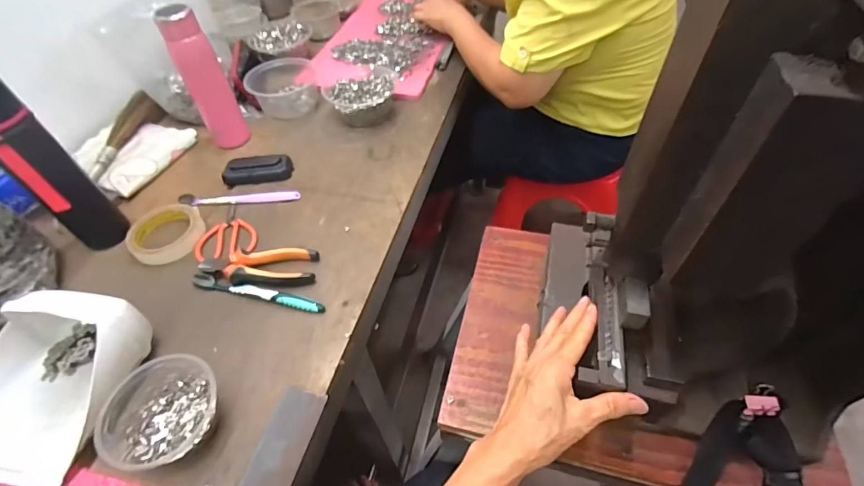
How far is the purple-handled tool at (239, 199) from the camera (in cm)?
65.1
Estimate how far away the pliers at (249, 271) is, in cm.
55.5
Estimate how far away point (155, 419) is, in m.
0.39
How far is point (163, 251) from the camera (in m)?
0.59
